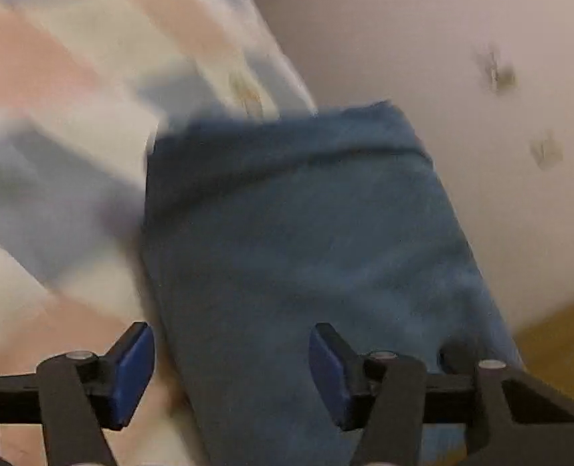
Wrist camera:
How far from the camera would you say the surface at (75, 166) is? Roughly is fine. 34 cm
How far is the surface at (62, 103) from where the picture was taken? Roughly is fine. 37 cm
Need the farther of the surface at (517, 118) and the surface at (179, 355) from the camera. the surface at (517, 118)
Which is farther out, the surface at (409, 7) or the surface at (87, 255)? the surface at (409, 7)
